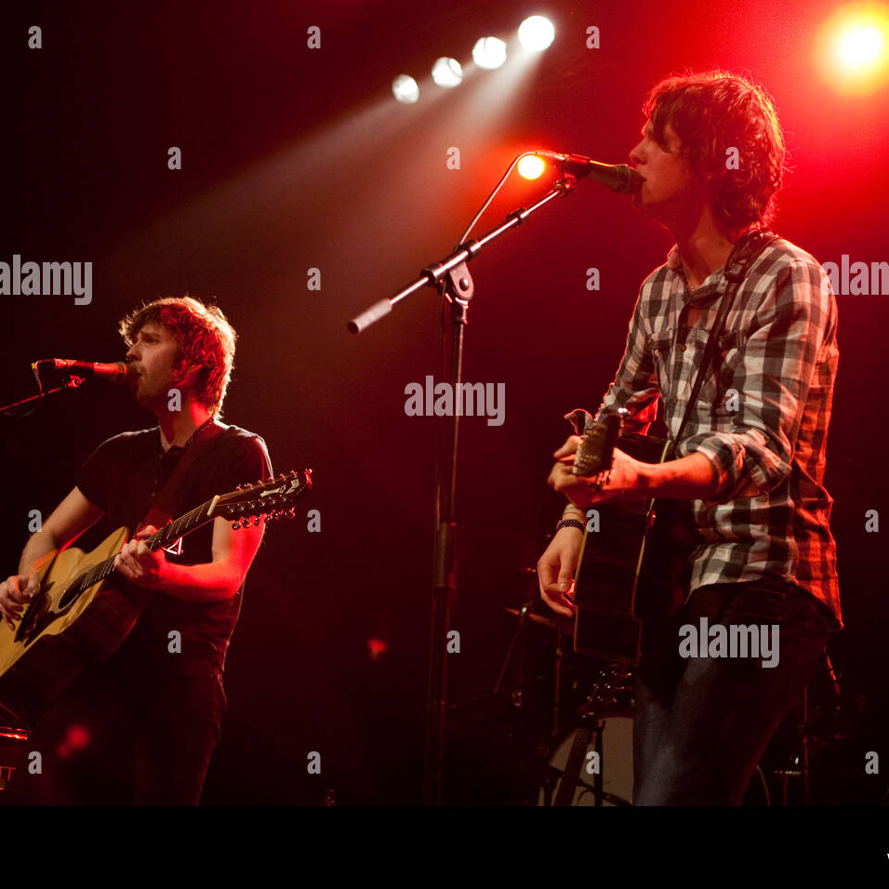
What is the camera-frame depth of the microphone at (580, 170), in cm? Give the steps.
Edges: (521, 159), (642, 179)
Physical size across the line of sight ≈ 33.6 cm
Size in pixels = √((642 − 521)² + (179 − 159)²) = 123 px
Focal length ≈ 950 px
Depth = focal length × physical size / size in pixels = 950 × 33.6 / 123 = 259.5 cm
